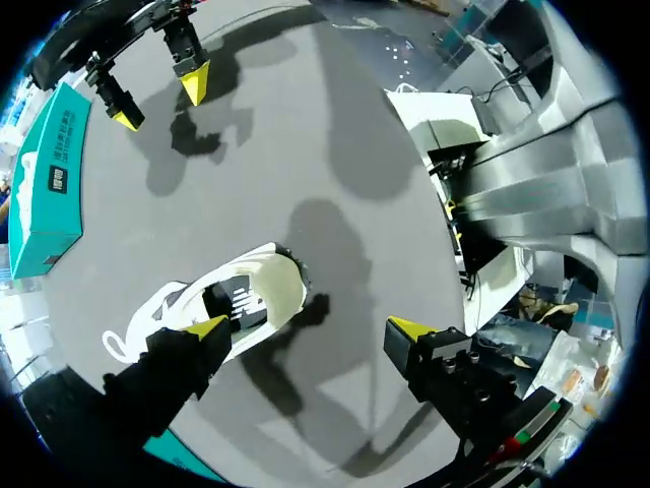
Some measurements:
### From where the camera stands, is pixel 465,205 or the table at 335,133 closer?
The table at 335,133, by the look of it.

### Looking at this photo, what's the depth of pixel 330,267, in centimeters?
The depth is 27.3 centimeters.

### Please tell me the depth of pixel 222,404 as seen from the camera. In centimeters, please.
Depth: 25.2 centimeters.

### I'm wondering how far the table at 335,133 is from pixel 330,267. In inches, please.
Best guess: 7.3 inches.

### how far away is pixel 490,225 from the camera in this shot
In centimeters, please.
Estimated at 47.7 centimeters.

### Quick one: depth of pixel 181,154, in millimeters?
About 252 millimeters.

